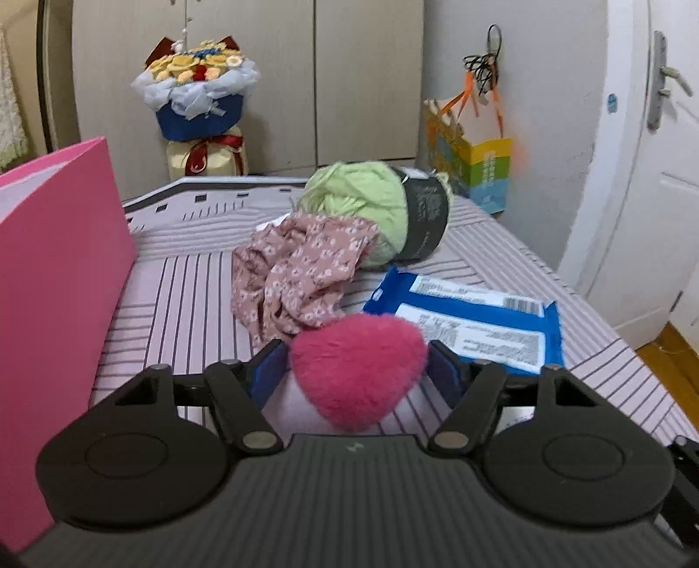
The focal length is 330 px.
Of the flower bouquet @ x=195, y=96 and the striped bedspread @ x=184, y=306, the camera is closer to the striped bedspread.
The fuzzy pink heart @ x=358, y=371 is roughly 6cm across.
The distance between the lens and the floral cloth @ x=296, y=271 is 17cm.
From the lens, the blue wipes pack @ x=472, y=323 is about 18cm away.
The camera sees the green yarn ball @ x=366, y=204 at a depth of 21cm.
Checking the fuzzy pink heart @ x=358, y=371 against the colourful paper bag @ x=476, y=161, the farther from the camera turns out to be the colourful paper bag.
